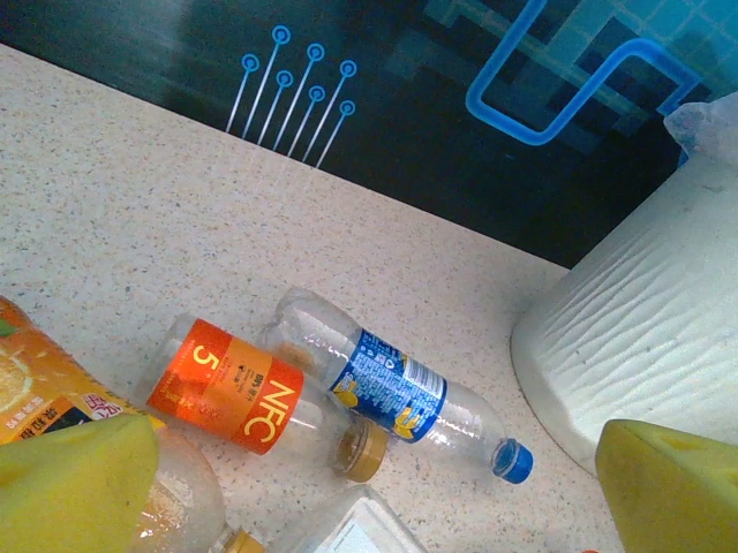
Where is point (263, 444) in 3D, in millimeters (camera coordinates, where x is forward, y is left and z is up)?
(264, 62, -99)

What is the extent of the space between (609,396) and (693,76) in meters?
0.381

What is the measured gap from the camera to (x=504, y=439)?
35.5 centimetres

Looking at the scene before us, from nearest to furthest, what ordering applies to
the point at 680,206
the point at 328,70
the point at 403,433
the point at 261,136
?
1. the point at 403,433
2. the point at 680,206
3. the point at 328,70
4. the point at 261,136

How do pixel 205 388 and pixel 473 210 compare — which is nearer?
pixel 205 388

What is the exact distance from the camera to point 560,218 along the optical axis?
2.095ft

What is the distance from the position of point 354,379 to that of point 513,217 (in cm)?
41.2

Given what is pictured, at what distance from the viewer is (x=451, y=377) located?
16.95 inches

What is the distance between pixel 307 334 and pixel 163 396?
4.00 inches

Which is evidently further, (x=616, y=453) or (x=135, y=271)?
(x=135, y=271)

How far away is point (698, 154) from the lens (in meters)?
0.367

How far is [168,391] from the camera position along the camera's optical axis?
0.246 metres

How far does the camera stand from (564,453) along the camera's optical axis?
0.441 metres

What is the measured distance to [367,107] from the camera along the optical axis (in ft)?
1.635

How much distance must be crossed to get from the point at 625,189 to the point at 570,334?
11.74 inches

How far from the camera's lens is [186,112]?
1.590ft

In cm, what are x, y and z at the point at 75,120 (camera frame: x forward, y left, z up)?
(40.4, 26.7, 14.2)

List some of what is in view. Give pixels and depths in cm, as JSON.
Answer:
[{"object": "orange-labelled bottle", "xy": [231, 398], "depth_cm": 25.4}, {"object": "counter", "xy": [138, 207], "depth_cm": 37.7}, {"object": "blue-labelled bottle", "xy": [392, 386], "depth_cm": 31.7}]
